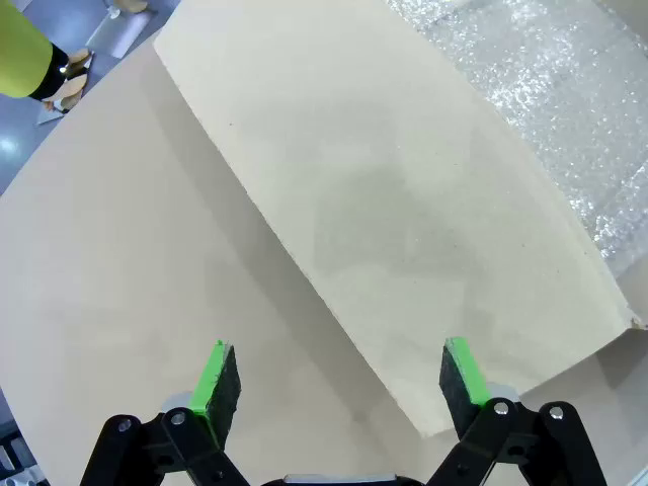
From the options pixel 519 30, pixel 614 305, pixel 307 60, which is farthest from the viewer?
pixel 519 30

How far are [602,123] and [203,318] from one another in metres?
0.338

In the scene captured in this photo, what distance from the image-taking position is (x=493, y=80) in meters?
0.225

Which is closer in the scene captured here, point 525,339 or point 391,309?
point 525,339

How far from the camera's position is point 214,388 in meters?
0.106

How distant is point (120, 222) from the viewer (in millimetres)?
275

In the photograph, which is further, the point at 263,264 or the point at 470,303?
the point at 263,264

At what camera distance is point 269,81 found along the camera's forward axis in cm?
18.9

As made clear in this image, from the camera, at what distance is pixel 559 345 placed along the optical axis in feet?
0.456

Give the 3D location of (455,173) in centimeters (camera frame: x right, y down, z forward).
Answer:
(5.8, -3.3, 15.1)

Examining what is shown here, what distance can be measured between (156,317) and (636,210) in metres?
0.374

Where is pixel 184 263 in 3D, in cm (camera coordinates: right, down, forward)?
(-10.4, 1.1, 26.3)

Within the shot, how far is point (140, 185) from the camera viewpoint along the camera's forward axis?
10.84 inches

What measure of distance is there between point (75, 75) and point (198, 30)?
1861 mm

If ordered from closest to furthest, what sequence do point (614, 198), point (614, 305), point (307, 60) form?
point (614, 305)
point (307, 60)
point (614, 198)

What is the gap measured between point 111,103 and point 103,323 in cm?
20.3

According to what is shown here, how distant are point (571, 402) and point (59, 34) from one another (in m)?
2.662

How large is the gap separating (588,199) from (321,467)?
270 mm

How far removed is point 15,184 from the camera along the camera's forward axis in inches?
12.02

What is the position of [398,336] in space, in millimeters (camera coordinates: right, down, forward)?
(38, 44, 179)

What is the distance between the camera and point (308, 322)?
245 mm

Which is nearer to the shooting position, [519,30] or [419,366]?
[419,366]

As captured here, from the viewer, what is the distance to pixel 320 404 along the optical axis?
0.239m
